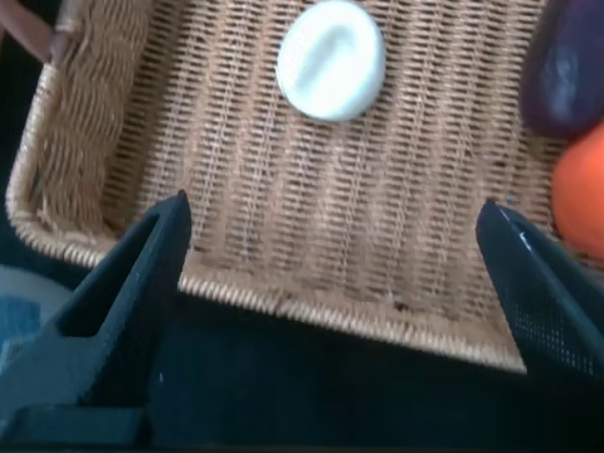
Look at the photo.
- How far away from the viewer does pixel (402, 246) sit?
- around 23.7 centimetres
- Checking: how far is pixel (402, 246) from pixel (417, 50)?
- around 11.9 centimetres
- Which one is closer to the lens, pixel (417, 50) or pixel (364, 312), in this image?
- pixel (364, 312)
